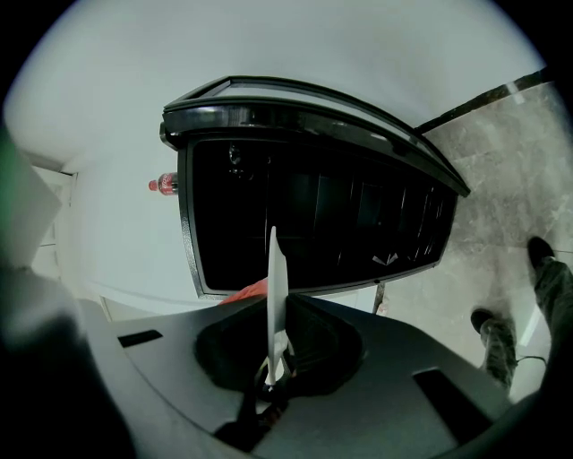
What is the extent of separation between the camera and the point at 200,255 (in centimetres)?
25.5

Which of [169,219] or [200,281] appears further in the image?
[169,219]

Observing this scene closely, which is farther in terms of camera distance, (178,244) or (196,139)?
(178,244)

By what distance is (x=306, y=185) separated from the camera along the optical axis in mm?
547

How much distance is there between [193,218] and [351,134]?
1.048 ft

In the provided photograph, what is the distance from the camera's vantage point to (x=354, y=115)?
0.17m

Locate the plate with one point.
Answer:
(277, 296)

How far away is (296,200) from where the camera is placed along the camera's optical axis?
556 millimetres

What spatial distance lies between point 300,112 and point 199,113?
0.479 feet

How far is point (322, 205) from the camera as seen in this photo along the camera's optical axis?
0.58m

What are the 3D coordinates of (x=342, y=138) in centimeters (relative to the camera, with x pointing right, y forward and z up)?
(9.4, 19.4, 15.0)

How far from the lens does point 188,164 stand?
20.2cm

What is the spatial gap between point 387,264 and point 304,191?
0.42 meters

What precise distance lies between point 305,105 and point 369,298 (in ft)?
3.69

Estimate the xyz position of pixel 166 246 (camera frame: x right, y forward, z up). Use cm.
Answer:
(-59.5, 54.1, -9.3)

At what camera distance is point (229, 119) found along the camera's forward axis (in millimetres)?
157

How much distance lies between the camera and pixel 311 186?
55.1 centimetres
